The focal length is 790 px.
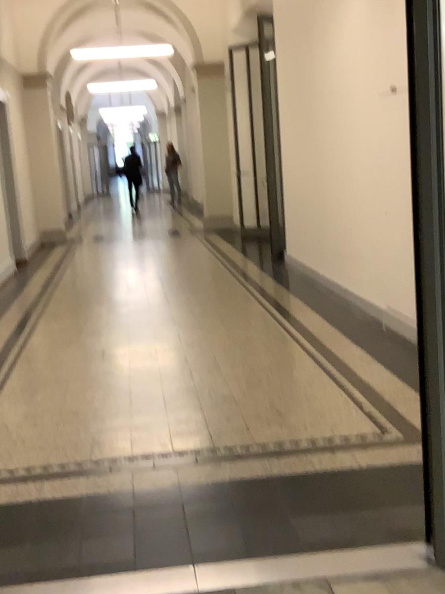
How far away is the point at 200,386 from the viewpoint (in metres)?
4.72

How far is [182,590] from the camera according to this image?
2.61 meters

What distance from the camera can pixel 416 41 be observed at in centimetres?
240

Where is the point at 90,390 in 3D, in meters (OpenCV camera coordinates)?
(-0.80, 0.56, 4.78)

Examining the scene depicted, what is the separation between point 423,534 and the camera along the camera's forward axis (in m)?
2.74

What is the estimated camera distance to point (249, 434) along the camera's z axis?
394 centimetres

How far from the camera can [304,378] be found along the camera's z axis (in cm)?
478

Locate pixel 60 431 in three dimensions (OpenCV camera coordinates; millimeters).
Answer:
(-851, 701, 4153)

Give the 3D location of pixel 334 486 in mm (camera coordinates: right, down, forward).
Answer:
(456, 773, 3295)

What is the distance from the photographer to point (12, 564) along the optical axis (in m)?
2.84

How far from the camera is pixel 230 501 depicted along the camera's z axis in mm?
3237

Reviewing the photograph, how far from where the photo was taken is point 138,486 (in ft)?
11.2
